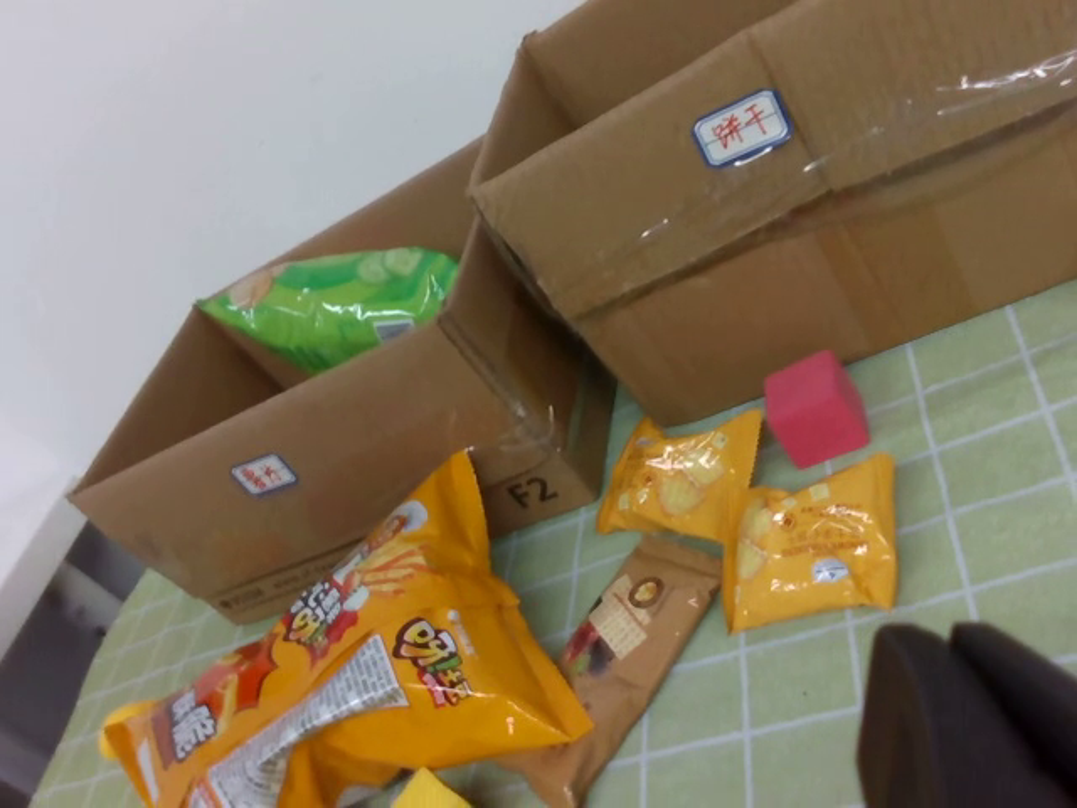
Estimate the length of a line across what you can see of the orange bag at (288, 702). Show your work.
Actual span ≈ 21.5 cm
Edges: (129, 776), (515, 597)
Span in the image = √((515 - 129)² + (776 - 597)²) = 425 px
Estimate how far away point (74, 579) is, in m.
1.02
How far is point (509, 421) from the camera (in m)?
0.55
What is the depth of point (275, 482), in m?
0.59
